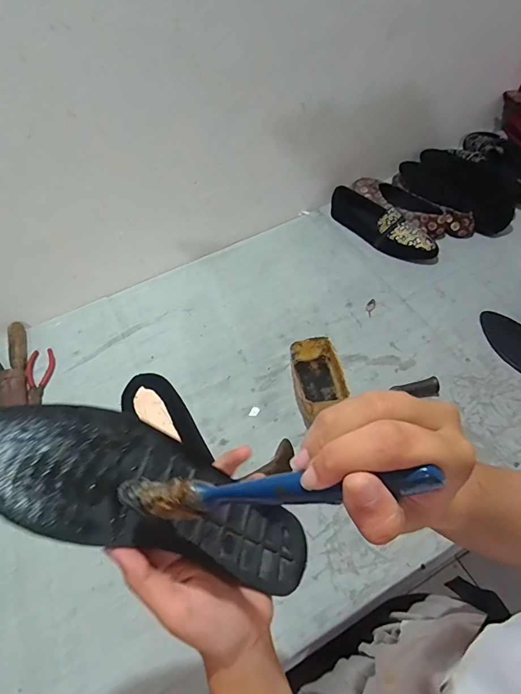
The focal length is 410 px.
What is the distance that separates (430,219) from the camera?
0.829 metres

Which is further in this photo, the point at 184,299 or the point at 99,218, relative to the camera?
the point at 184,299

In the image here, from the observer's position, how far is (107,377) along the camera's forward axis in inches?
28.28

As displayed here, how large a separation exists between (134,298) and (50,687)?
0.600 m

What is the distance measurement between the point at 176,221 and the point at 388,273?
422 mm

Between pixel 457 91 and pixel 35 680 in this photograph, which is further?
pixel 457 91

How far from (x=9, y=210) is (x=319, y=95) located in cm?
56.5

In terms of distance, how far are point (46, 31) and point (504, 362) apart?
0.800 meters

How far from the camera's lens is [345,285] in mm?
801

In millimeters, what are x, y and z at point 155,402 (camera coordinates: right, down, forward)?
(-116, 61, 455)

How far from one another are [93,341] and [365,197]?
63.6 centimetres

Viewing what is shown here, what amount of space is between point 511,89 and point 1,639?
4.617 ft

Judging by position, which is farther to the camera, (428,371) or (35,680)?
(428,371)

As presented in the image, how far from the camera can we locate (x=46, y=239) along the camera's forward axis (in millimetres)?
693

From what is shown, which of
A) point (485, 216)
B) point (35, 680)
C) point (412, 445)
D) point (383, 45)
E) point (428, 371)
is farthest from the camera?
point (485, 216)

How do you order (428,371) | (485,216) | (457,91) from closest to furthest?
1. (428,371)
2. (485,216)
3. (457,91)

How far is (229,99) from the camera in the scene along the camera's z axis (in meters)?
0.679

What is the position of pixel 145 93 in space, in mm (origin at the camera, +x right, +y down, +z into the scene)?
(-170, -374, 606)

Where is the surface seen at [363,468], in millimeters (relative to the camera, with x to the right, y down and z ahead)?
(38, 45, 153)

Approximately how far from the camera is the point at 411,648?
13.91 inches

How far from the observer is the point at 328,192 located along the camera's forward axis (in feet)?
2.989

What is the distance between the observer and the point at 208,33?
23.51 inches

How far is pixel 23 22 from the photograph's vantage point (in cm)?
49.1
